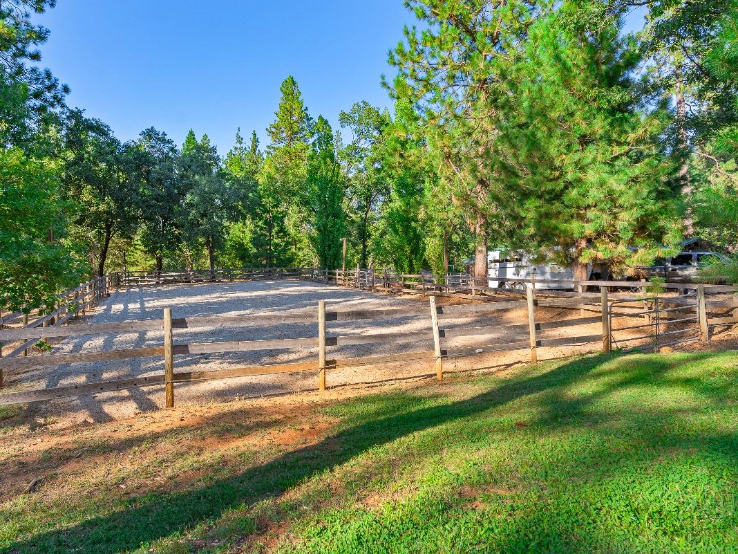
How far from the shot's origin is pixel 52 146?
15.7 m

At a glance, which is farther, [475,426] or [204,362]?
[204,362]

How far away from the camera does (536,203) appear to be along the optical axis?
13110mm

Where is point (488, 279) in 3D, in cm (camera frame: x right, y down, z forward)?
(457, 4, 1844)

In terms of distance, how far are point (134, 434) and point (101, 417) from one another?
1334mm

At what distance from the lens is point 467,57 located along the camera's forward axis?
61.1 feet

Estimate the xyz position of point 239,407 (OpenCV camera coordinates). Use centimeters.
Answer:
(-171, 169, 604)

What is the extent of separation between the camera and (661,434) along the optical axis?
3981mm

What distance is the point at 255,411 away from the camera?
5.78m

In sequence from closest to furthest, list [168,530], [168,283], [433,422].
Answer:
1. [168,530]
2. [433,422]
3. [168,283]

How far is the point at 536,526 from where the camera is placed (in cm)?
284

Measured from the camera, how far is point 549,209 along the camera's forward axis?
13114mm

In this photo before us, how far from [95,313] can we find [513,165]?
17.3m

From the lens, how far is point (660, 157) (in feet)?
40.7

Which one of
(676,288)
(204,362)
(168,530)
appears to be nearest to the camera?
(168,530)

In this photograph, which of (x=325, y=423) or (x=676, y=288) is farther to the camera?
(x=676, y=288)

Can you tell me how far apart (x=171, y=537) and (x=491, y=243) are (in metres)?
15.2

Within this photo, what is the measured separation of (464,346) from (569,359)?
241 centimetres

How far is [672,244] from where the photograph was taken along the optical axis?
41.4ft

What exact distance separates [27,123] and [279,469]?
561 inches

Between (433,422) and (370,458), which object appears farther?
(433,422)

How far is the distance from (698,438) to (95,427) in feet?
19.4

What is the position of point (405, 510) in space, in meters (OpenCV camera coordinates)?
(0.22, 1.49, 3.08)
